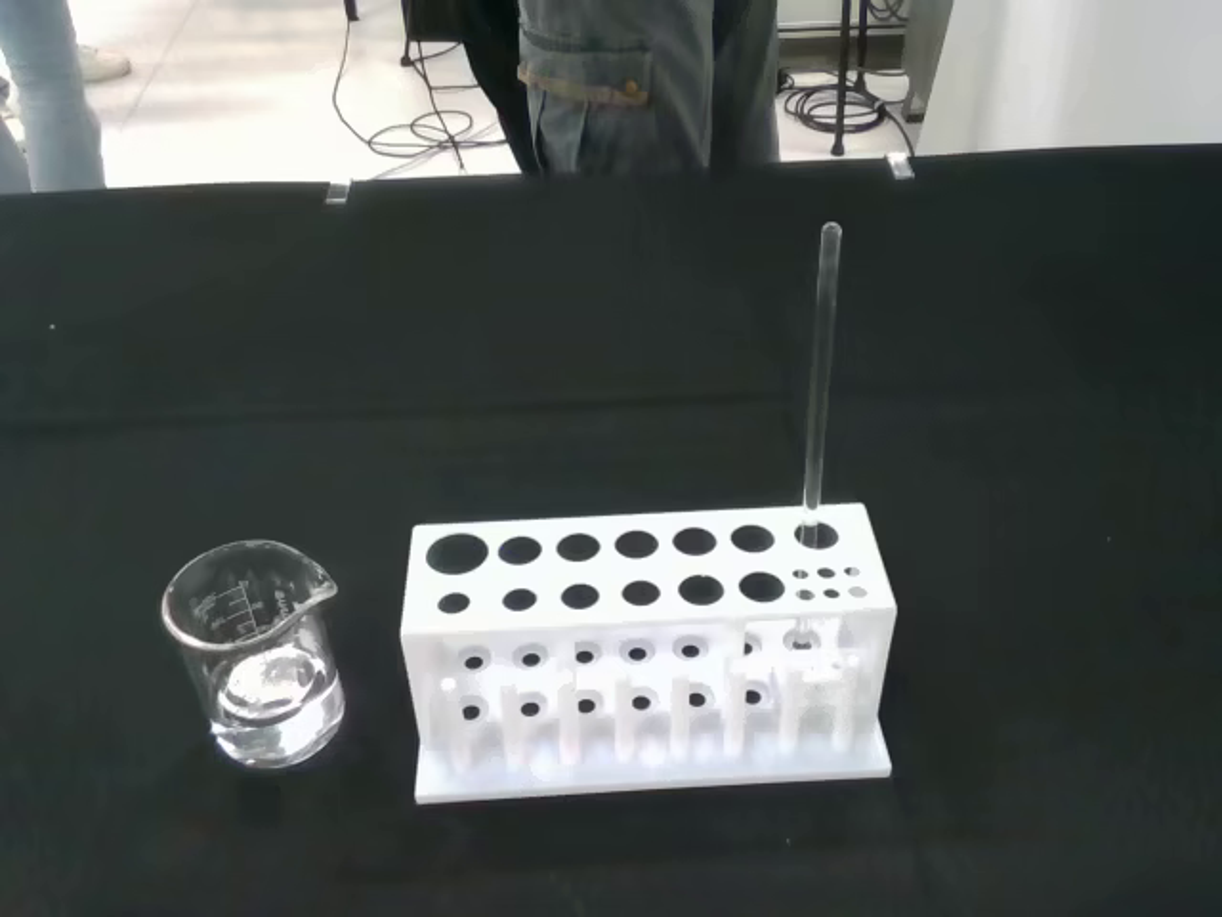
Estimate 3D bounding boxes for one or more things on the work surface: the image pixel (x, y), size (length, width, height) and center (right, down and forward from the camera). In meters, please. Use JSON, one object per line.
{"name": "white test tube rack", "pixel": [562, 656], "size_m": [0.227, 0.098, 0.090], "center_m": [0.018, 0.096, 0.575]}
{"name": "glass beaker", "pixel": [243, 618], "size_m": [0.074, 0.065, 0.090], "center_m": [-0.171, 0.101, 0.573]}

